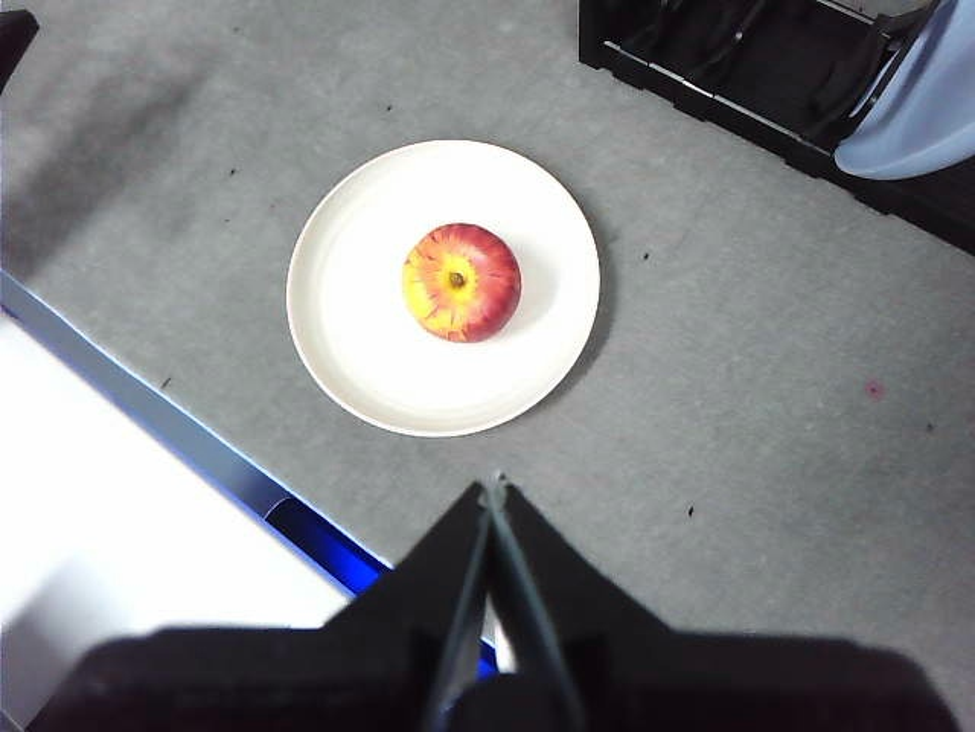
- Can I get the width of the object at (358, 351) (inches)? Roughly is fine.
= 8
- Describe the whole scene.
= A round white plate with a red and yellow apple on it rests on a grey surface with a few small dark specks. Part of a black rack with a light blue item in it is at the top right, and a white area with a blue edge is at the lower left. The dark fingers of a gripper reach in from the bottom.
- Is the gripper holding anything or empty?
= Empty
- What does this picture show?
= A red and yellow apple sits on a white plate on a grey surface, seen from above with a dark gripper at the bottom edge.
